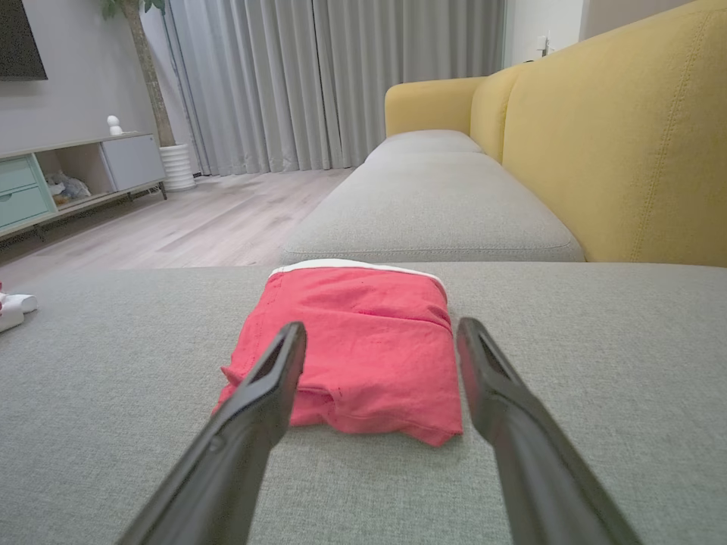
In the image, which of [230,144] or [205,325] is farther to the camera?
[230,144]

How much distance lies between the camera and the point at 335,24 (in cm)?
340.9

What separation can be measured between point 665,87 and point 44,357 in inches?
30.55

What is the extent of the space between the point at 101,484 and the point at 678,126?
0.701 metres

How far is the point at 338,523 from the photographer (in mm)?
178

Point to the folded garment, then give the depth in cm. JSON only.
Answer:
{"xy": [360, 349], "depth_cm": 24.4}

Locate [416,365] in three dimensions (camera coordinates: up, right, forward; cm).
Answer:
(-5.8, 3.3, 22.9)

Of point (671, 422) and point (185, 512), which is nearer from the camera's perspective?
point (185, 512)

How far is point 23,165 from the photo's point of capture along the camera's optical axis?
6.456 ft

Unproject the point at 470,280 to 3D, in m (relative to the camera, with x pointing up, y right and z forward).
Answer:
(-0.009, 0.117, 0.404)

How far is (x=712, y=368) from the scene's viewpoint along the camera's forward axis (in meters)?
0.247

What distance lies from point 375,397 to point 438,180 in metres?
0.851

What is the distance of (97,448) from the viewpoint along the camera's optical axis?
0.768 ft

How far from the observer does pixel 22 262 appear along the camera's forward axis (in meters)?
1.910

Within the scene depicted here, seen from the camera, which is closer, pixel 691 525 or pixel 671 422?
pixel 691 525

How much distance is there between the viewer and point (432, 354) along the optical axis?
239mm

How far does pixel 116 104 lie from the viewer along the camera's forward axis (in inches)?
119.05

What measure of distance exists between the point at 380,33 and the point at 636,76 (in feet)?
11.034
